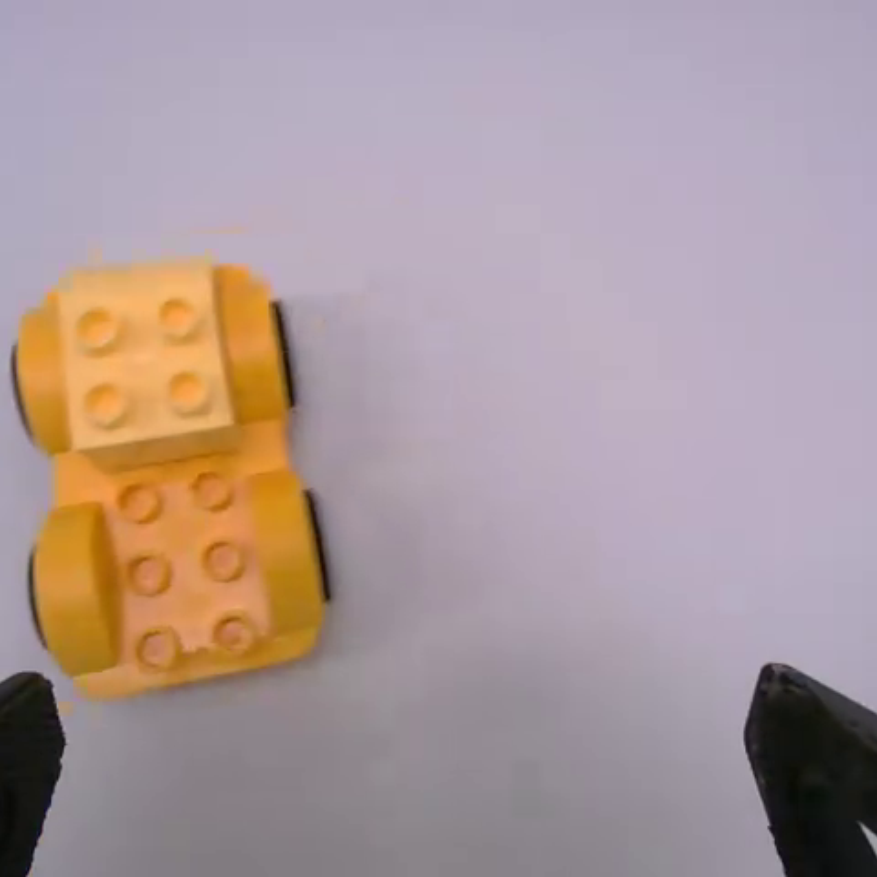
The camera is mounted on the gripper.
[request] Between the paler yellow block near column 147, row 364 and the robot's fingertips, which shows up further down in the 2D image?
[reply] In the 2D image, the robot's fingertips appear further down.
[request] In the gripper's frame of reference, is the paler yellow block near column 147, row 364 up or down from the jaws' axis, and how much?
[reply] In the end effector's frame, the vertical correction needed to align with the paler yellow block near column 147, row 364 is 1.0 inches up.
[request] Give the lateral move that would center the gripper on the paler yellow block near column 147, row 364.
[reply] Measured left/right from the fingertips, the paler yellow block near column 147, row 364 sits 2.0 inches left.
